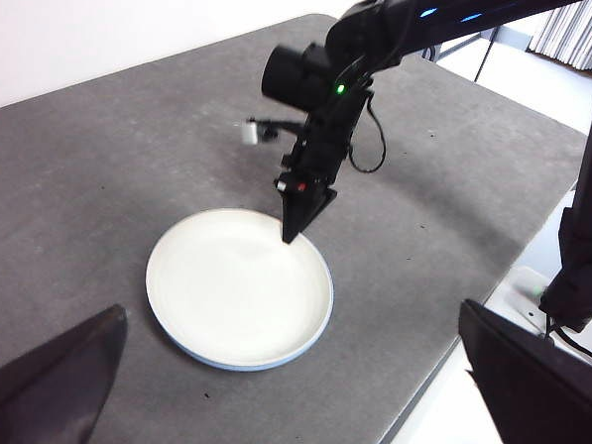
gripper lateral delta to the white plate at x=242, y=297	6 cm left
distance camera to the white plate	54 cm
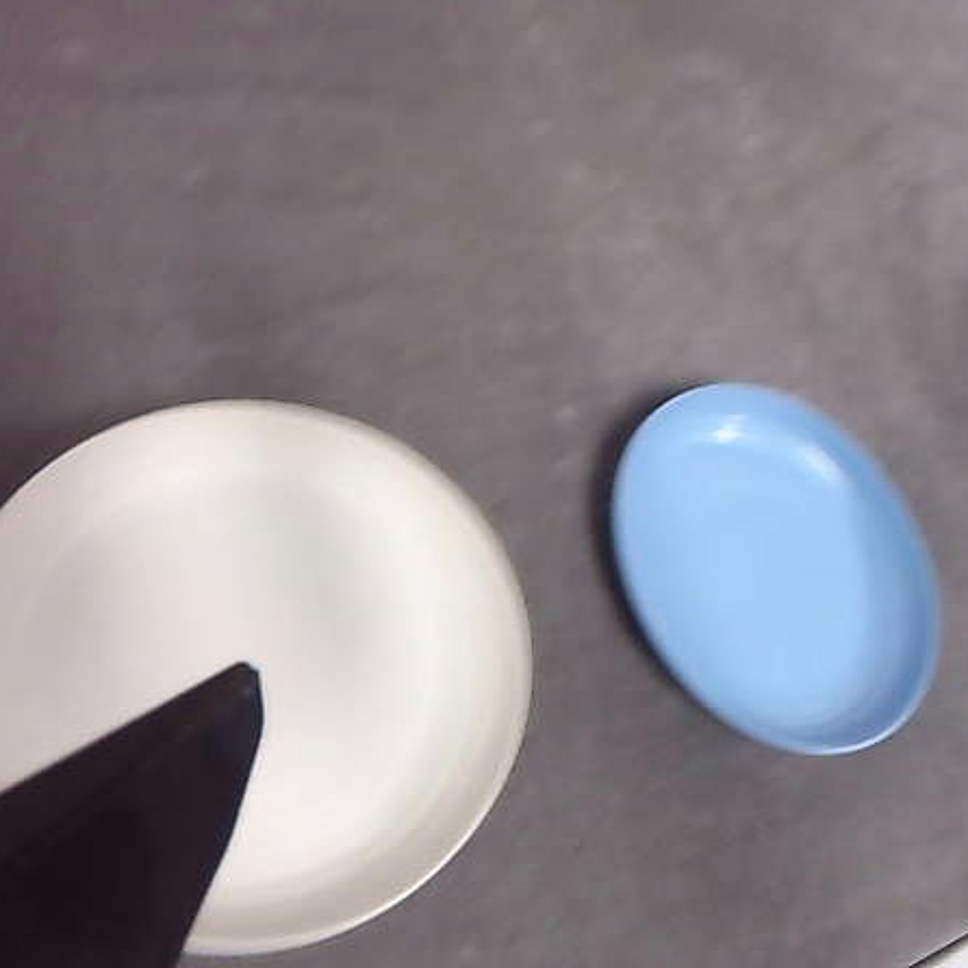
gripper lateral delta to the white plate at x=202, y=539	17 cm left
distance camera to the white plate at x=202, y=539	39 cm
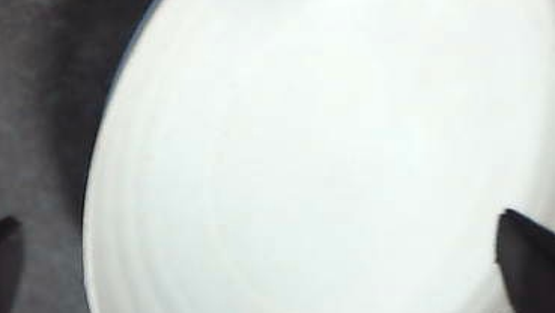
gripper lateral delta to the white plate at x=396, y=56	4 cm right
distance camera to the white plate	23 cm
